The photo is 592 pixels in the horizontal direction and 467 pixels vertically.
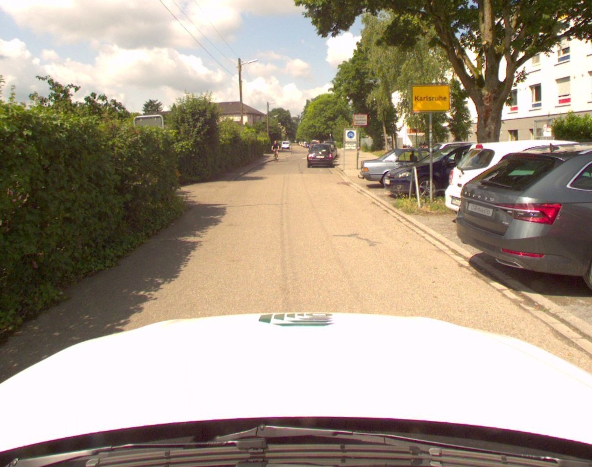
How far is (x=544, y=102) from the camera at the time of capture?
31210 millimetres

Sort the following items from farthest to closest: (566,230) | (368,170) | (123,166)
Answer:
(368,170) > (123,166) > (566,230)

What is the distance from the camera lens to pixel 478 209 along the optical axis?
199 inches

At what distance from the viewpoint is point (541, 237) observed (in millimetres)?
4394

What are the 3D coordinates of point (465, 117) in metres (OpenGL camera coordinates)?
(9.60, 6.46, -24.89)

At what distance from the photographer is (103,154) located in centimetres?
576

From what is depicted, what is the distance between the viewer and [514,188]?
4629mm

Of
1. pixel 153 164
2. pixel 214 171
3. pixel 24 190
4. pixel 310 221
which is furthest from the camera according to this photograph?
pixel 214 171

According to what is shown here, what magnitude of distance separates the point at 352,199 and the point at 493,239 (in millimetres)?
8007

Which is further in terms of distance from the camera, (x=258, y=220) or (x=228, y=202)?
(x=228, y=202)

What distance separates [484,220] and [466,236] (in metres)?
0.35

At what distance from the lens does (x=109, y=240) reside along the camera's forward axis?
654 centimetres

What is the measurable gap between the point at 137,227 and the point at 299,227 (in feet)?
9.33

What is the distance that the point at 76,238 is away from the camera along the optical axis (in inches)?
206

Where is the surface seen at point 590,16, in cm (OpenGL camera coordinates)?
(659, 475, -943)

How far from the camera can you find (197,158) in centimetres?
1795

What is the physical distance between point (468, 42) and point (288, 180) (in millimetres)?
8702

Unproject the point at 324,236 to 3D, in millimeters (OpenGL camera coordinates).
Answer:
(457, -18, -7606)

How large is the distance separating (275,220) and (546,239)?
5.46 metres

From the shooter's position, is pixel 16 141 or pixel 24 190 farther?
pixel 16 141

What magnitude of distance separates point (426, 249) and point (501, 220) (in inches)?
84.6

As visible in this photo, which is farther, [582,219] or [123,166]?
[123,166]

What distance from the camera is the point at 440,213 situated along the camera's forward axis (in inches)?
387
